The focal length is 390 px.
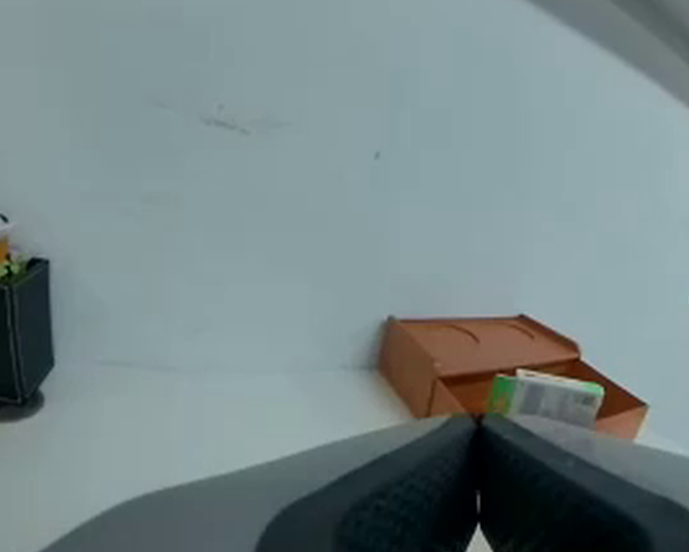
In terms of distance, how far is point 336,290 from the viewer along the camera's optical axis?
534mm

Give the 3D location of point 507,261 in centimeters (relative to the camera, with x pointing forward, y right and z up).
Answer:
(59.4, 26.0, 2.0)

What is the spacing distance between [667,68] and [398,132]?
67.4 cm

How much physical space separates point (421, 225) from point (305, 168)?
177 millimetres

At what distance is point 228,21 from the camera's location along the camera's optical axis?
1.342ft

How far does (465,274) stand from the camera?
579 millimetres

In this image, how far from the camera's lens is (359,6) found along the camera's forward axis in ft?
1.417

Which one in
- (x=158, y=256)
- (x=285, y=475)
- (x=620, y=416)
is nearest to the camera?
(x=285, y=475)

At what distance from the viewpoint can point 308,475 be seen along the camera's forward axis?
83mm

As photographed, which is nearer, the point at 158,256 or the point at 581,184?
the point at 158,256

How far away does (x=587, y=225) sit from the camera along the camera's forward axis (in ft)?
2.038

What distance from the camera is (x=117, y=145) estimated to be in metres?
0.424

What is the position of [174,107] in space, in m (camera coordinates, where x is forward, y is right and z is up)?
(0.426, -0.199, 0.182)

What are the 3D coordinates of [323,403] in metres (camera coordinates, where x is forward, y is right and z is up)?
(0.486, -0.029, -0.155)

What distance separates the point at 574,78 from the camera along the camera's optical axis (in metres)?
0.528

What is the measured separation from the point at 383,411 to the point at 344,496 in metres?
0.424

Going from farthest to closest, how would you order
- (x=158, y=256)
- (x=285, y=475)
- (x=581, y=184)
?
(x=581, y=184) → (x=158, y=256) → (x=285, y=475)

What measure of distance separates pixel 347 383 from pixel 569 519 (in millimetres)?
480

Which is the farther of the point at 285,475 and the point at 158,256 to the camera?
the point at 158,256

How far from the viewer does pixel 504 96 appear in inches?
20.06

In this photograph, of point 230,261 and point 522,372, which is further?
point 230,261

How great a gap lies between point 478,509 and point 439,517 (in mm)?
21

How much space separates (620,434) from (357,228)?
42.7 centimetres
